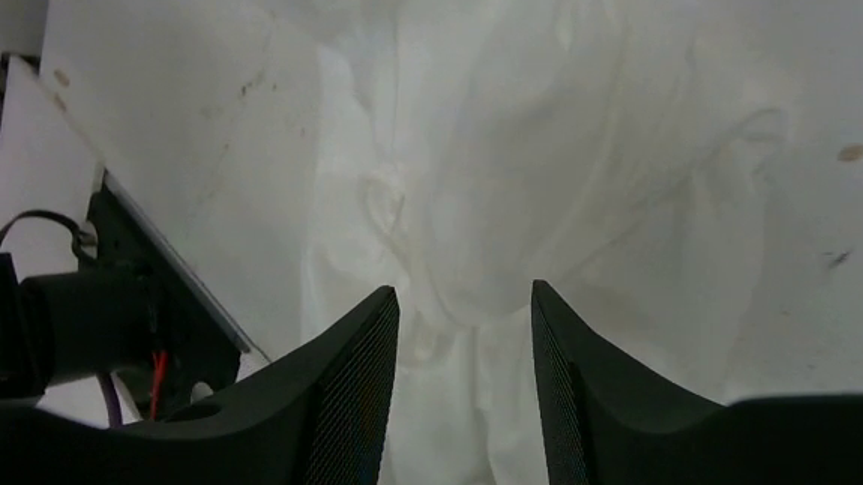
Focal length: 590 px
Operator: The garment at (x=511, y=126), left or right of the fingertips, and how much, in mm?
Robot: right 15 millimetres
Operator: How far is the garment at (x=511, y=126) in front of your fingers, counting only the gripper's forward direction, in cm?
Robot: 7.7 centimetres
